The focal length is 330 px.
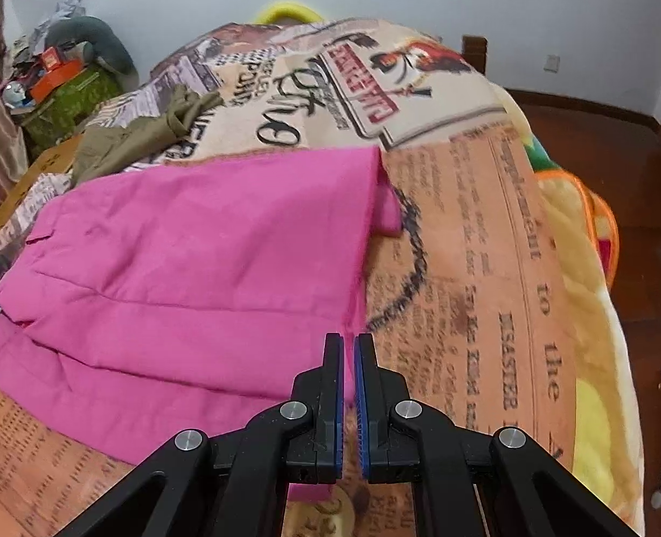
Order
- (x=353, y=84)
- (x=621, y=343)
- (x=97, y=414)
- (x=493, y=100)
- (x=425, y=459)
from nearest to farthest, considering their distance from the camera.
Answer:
(x=425, y=459)
(x=97, y=414)
(x=621, y=343)
(x=493, y=100)
(x=353, y=84)

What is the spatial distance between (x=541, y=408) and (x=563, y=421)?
0.060ft

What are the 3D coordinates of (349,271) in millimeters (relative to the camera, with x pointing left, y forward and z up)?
(-11, 198, -2)

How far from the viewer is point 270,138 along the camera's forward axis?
13.85 inches

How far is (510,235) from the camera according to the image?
8.98 inches

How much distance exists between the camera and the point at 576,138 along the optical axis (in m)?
1.17

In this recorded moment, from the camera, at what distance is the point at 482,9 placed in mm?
1022

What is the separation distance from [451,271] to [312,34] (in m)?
0.62

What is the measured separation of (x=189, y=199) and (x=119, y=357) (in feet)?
0.43

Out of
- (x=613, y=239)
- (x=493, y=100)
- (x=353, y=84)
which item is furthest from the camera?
(x=353, y=84)

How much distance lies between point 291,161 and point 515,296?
0.19 metres

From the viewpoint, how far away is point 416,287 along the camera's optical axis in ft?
0.72

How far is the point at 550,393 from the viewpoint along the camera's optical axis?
0.16 m

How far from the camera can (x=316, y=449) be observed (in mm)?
69

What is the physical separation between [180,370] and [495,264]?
8.49 inches

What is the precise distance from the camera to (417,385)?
0.17 m

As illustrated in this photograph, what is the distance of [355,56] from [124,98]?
93.6 cm

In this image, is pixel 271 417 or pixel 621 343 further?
pixel 621 343

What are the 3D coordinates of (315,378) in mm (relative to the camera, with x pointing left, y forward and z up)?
(5, 95, -33)

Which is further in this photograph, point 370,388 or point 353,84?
point 353,84

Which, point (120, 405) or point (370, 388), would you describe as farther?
point (120, 405)

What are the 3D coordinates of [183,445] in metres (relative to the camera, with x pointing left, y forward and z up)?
(0.034, 0.063, -0.041)

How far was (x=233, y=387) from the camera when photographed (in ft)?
0.50
